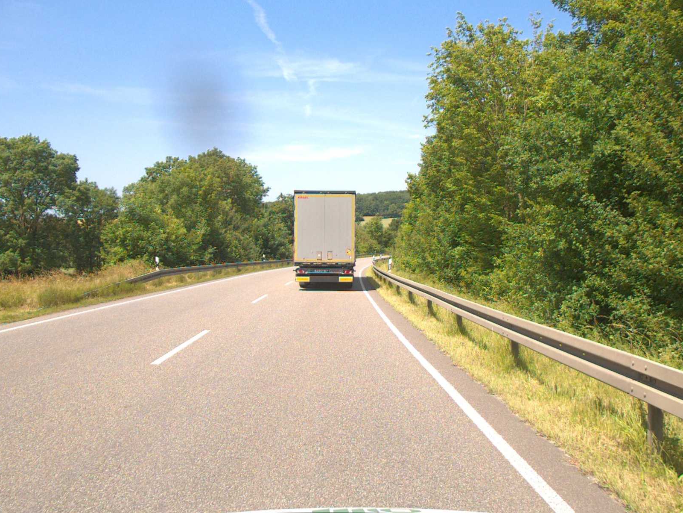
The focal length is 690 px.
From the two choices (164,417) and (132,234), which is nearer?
(164,417)

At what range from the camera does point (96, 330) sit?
44.2 feet

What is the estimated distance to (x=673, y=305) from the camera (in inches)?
449

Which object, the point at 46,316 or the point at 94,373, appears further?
the point at 46,316

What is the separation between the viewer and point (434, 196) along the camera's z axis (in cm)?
3465

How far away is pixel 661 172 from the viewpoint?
12.5 metres

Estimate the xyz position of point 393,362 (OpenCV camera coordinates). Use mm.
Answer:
(735, 1426, 9773)

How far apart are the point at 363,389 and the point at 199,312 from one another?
10.6m

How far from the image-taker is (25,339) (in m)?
11.9

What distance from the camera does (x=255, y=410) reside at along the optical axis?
268 inches

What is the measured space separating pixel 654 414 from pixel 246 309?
46.9 feet

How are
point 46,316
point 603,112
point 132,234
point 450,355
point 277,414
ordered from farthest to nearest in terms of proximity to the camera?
point 132,234
point 46,316
point 603,112
point 450,355
point 277,414

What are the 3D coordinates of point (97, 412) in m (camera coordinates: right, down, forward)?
(-2.35, 1.42, 6.59)

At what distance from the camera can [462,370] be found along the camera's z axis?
935 centimetres

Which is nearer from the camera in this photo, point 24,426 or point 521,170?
point 24,426

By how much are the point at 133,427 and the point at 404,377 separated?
381 cm

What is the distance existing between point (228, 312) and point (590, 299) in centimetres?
891

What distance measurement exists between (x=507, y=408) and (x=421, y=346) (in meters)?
4.61

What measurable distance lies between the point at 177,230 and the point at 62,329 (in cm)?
3225

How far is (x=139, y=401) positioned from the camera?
709cm

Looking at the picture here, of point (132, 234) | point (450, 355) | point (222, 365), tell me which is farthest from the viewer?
point (132, 234)

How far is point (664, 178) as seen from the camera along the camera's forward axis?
11089 millimetres

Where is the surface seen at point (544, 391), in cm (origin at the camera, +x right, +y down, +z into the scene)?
(220, 140, 753)
